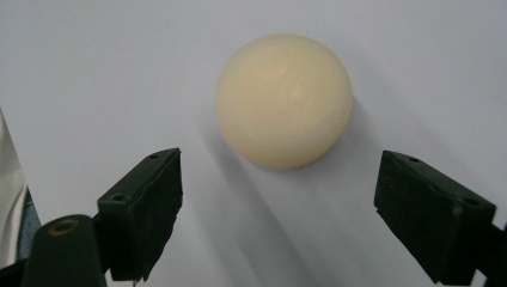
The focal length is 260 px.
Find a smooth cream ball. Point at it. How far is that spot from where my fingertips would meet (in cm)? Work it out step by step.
Where the fingertips would meet: at (273, 158), depth: about 11.2 cm
Smooth cream ball: at (283, 99), depth: about 11.5 cm
Forward = object depth - fingertip depth = 11.5 - 11.2 = 0.3 cm
Right of the fingertips: about 0.5 cm
Down from the fingertips: about -2.6 cm
Total distance = sqrt(forward^2 + right^2 + down^2) = sqrt(0.3^2 + 0.5^2 + (-2.6)^2) = 2.7 cm
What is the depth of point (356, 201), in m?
0.13
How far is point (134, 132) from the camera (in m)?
0.15
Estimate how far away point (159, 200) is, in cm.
7.0
